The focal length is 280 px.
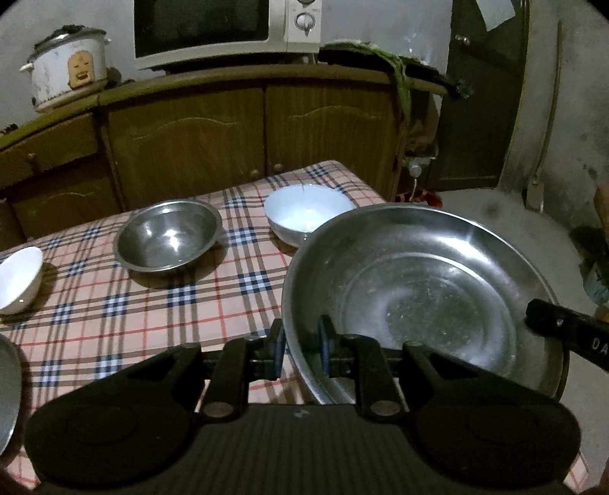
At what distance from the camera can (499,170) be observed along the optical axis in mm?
1721

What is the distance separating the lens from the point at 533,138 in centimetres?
148.2

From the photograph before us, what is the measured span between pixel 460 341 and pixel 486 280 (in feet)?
0.22

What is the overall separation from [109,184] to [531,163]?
8.425ft

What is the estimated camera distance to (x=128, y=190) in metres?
0.59

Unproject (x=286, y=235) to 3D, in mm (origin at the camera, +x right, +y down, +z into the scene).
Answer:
(-24, -34, 381)

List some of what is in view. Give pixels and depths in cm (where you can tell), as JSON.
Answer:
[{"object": "wooden cabinet", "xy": [228, 141], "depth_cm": 60.3}, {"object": "rice cooker", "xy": [67, 65]}, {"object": "checked table", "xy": [152, 305], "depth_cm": 33.3}, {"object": "small steel bowl", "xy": [168, 236], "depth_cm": 42.4}, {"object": "white bowl", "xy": [308, 217], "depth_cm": 45.5}, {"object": "wide steel plate", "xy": [426, 289], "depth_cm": 21.0}]

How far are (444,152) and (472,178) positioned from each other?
423 mm

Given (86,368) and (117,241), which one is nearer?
(86,368)

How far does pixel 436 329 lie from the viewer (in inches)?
7.37

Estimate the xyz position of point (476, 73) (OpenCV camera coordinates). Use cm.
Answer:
(98.2, -105.9, 112.5)

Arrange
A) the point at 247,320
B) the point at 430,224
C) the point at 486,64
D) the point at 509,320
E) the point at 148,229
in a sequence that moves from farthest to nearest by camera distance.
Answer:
the point at 486,64, the point at 148,229, the point at 247,320, the point at 430,224, the point at 509,320

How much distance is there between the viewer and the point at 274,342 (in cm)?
11.3

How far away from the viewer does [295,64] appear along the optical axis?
1.732 ft

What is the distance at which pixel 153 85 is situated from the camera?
45.9 centimetres

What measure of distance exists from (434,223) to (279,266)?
0.759ft

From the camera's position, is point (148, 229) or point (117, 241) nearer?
point (117, 241)

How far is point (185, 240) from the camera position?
0.43m
